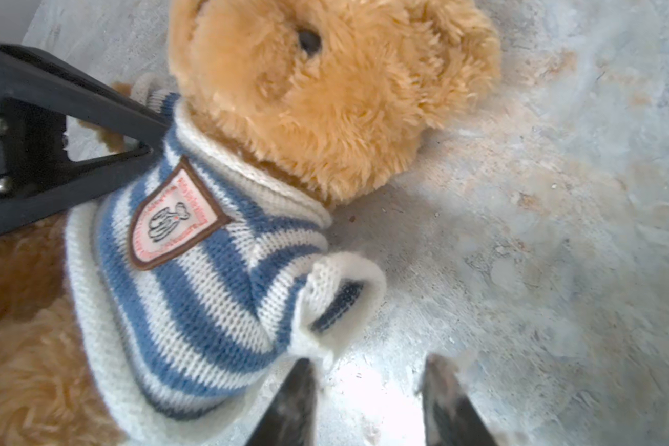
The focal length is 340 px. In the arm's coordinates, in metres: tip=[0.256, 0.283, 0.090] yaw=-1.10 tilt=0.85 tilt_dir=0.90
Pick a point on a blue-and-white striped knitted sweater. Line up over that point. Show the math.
Blue-and-white striped knitted sweater: pixel (188, 328)
Spot straight below the gripper: (429, 340)
Offset right in the picture ~ -0.058 m
Offset up in the picture ~ 0.010 m
Picture right, in the arm's axes = (cos(yaw), sin(yaw)) = (cos(-1.10), sin(-1.10)) = (0.454, -0.891)
Picture up, in the arm's axes = (-sin(yaw), cos(yaw)) = (0.891, 0.454)
Move = offset right * picture right + offset up * picture up = -0.058 * (0.454, -0.891) + 0.010 * (0.891, 0.454) = (-0.017, 0.056) m
Target = tip + move = (0.256, 0.283) + (-0.017, 0.056) = (0.239, 0.339) m
Distance to move = sqrt((-0.017)**2 + 0.056**2) = 0.059 m
Lined up before the move (within 0.02 m)? 0.059 >= 0.02, so no
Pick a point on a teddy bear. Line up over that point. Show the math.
Teddy bear: pixel (328, 55)
Spot straight below the gripper: (429, 340)
Offset right in the picture ~ -0.014 m
Offset up in the picture ~ 0.100 m
Picture right, in the arm's axes = (cos(yaw), sin(yaw)) = (cos(-1.10), sin(-1.10)) = (0.454, -0.891)
Picture up, in the arm's axes = (-sin(yaw), cos(yaw)) = (0.891, 0.454)
Move = offset right * picture right + offset up * picture up = -0.014 * (0.454, -0.891) + 0.100 * (0.891, 0.454) = (0.083, 0.058) m
Target = tip + move = (0.256, 0.283) + (0.083, 0.058) = (0.339, 0.341) m
Distance to move = sqrt(0.083**2 + 0.058**2) = 0.101 m
Lined up before the move (within 0.02 m)? 0.101 >= 0.02, so no
